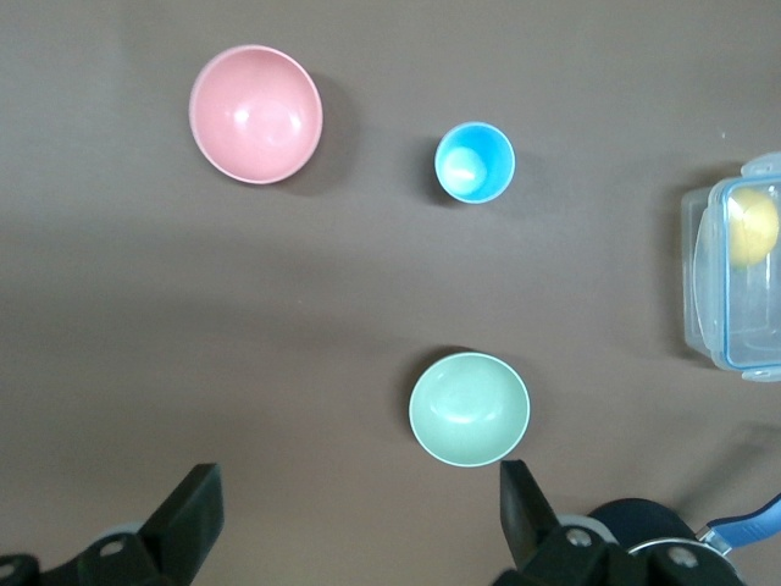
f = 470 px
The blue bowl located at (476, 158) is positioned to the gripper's right.
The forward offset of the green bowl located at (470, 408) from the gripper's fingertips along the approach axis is forty centimetres.
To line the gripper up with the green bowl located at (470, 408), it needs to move eleven centimetres right.
